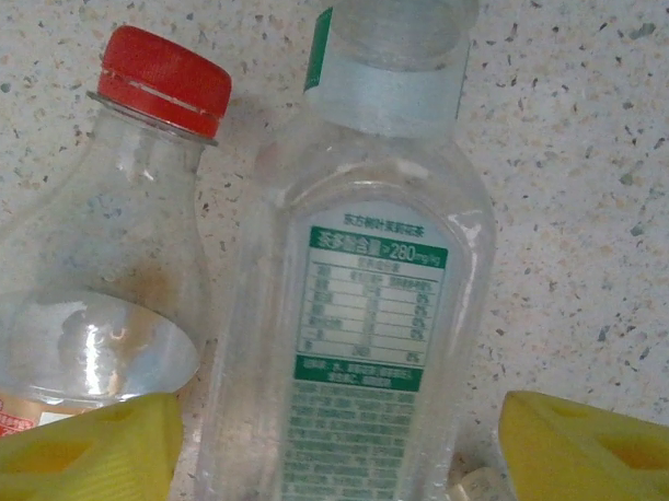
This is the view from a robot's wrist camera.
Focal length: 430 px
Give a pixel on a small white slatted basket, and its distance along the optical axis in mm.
I can't answer that: there isn't a small white slatted basket in the photo.
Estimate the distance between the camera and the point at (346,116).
approx. 99mm
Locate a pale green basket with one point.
I'd need a view that shows the pale green basket, and this one doesn't.
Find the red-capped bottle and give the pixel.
(124,240)
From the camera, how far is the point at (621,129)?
approx. 134mm
